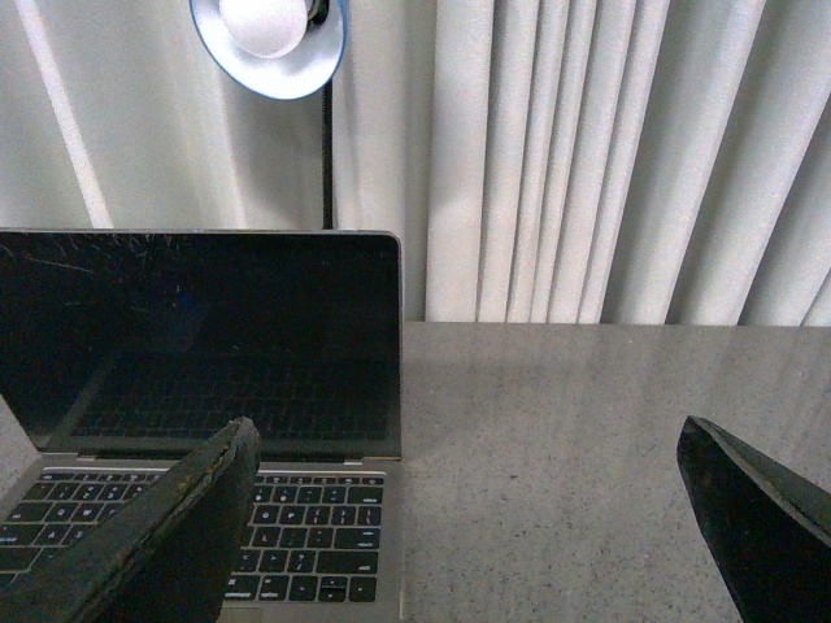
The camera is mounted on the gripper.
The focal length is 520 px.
Along the approach axis only, how far from the fingertips to the white bulb? Measure in centimeters. -> 32.9
Which direction, left or right, aligns the end effector with the white bulb? -> left
For the tool to point directly at the white bulb, does it move up or down in the camera picture? -> up
